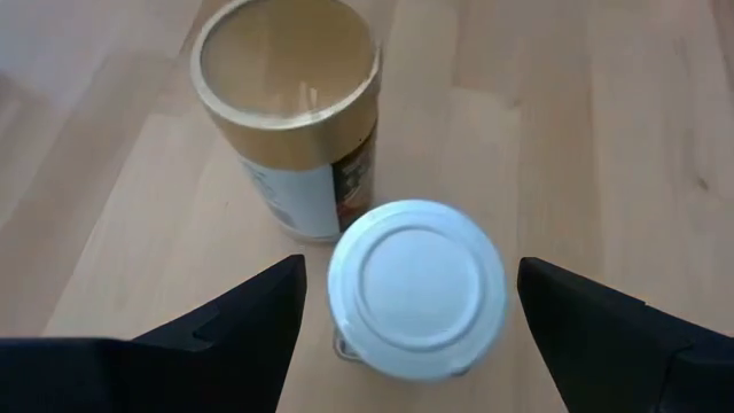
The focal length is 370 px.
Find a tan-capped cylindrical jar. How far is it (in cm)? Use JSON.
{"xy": [288, 104], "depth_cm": 11.1}
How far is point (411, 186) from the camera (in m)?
0.218
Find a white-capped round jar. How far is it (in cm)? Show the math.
Pixel: (415, 288)
Edges: (417, 200), (417, 379)
Span in the image = 379 - 200 = 179 px
Real span ≈ 4.3 cm
Distance from the camera = focal length · real span / span in the image = 370 · 4.3 / 179 = 8.9 cm
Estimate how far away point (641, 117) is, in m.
0.241
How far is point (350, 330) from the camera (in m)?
0.085
